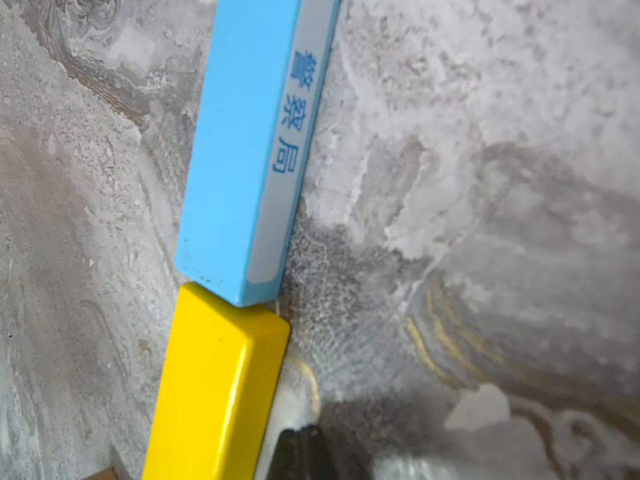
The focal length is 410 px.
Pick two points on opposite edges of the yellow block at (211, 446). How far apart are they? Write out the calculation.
True size ≈ 3.0 cm
Edge pixels: (151, 433), (257, 457)
Apparent size = sqrt((257 - 151)^2 + (457 - 433)^2) = 109 px
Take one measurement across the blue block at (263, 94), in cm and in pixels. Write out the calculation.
True size ≈ 2.9 cm
Edge pixels: (204, 82), (317, 105)
Apparent size = sqrt((317 - 204)^2 + (105 - 82)^2) = 115 px
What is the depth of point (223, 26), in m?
0.099
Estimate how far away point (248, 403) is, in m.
0.096
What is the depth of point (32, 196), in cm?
22.3
